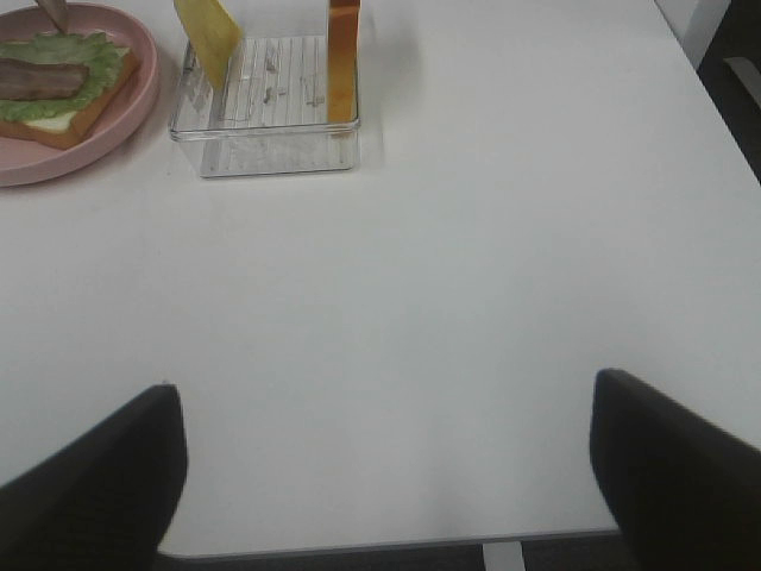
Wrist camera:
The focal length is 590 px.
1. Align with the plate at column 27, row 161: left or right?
left
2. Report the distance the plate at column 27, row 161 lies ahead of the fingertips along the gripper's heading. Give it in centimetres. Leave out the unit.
35.3
